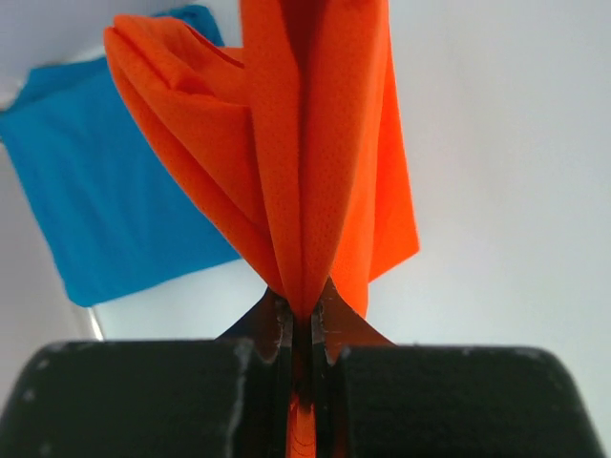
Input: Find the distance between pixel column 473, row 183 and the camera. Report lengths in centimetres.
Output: 29.5 centimetres
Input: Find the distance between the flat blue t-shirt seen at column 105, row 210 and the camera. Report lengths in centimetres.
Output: 36.3 centimetres
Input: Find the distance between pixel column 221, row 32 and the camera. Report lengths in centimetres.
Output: 32.1 centimetres
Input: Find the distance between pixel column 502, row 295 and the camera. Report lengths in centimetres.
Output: 30.2 centimetres
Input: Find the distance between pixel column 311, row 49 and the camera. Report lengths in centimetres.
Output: 9.4 centimetres
